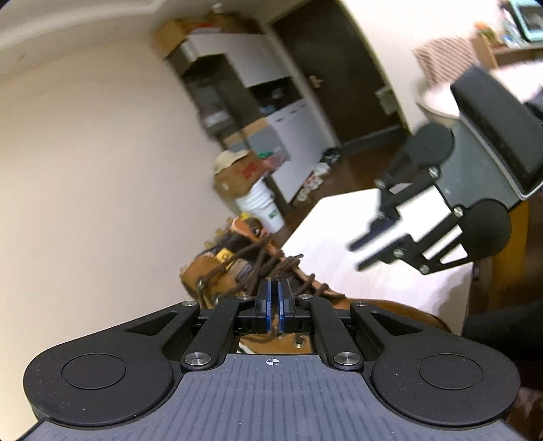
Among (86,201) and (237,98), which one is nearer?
(86,201)

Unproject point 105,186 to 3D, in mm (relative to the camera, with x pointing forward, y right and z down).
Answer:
(1506, -1166, -268)

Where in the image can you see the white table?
(339, 231)

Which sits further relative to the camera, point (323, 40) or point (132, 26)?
point (323, 40)

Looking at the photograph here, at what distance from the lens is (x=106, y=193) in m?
1.500

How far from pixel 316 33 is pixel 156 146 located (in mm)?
2809

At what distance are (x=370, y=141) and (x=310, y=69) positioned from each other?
1400 mm

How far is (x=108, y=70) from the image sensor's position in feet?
5.184

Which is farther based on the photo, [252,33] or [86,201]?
[252,33]

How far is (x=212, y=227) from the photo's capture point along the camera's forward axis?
7.147 feet

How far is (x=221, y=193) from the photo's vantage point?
7.596 ft

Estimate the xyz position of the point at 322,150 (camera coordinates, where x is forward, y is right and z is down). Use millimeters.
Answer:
(3396, 709, -1032)

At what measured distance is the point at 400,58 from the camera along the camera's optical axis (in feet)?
4.851

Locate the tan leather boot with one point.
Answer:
(217,271)

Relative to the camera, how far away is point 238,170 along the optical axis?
2.143 m

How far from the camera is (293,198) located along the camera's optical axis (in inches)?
102.61

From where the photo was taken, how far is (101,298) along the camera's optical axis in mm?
1329

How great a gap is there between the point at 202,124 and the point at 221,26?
4.445ft

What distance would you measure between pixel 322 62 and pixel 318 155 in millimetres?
1463
